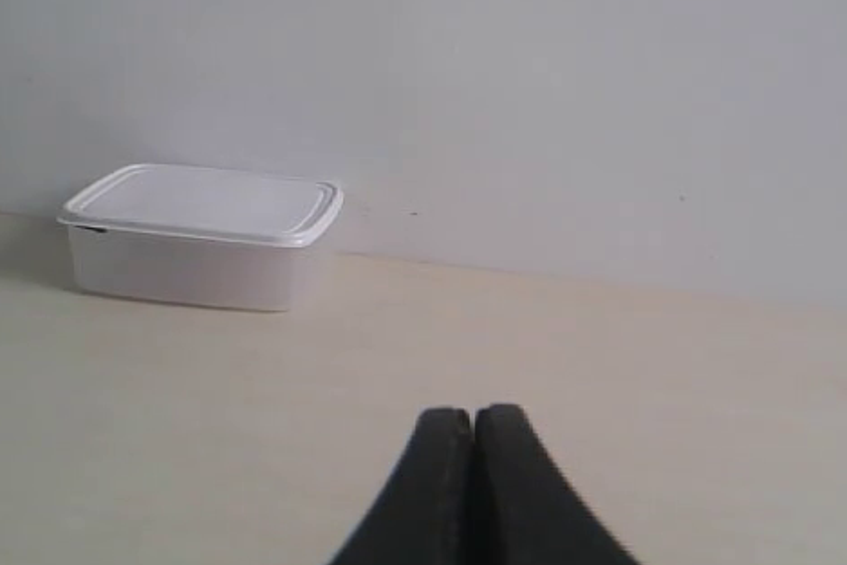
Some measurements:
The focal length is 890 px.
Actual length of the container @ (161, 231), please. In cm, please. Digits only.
18.4
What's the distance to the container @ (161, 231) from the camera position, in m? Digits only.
0.622
